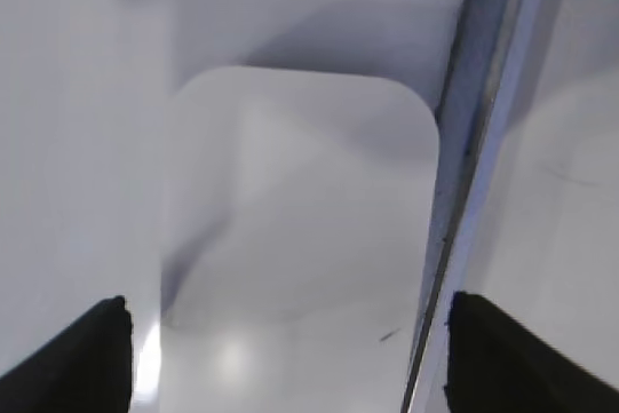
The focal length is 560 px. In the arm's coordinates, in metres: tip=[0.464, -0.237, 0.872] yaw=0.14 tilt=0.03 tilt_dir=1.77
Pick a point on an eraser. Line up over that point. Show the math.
Eraser: at (295, 304)
Where the gripper would land: (285, 286)
Gap right in the image ~ 0.002 m
Gap up in the image ~ -0.005 m
Image right, in the arm's axes = (cos(yaw), sin(yaw)) = (cos(0.14), sin(0.14)) = (0.990, 0.140)
Image up, in the arm's axes = (-sin(yaw), cos(yaw)) = (-0.140, 0.990)
Move = gap right * image right + gap up * image up = 0.002 * (0.990, 0.140) + (-0.005) * (-0.140, 0.990) = (0.003, -0.005) m
Goal = tip + move = (0.464, -0.237) + (0.003, -0.005) = (0.467, -0.242) m
Length of the move = sqrt(0.003**2 + (-0.005)**2) = 0.006 m
Lined up already (within 0.02 m)? 0.006 < 0.02, so yes
